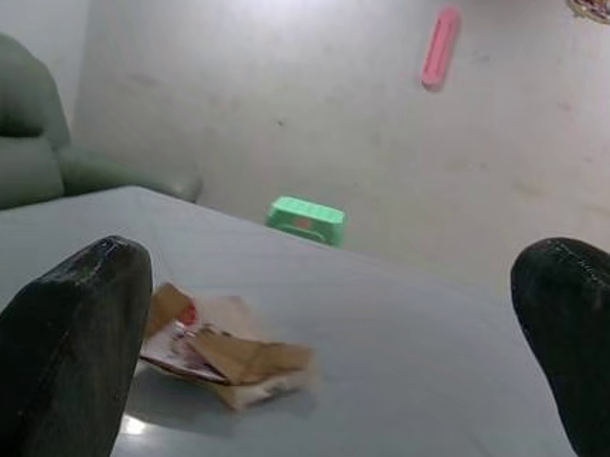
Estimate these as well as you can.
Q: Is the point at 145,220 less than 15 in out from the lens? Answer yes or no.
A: No.
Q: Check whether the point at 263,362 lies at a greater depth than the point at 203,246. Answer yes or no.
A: No.
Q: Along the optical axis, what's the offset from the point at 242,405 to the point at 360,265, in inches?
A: 19.3 in, approximately.
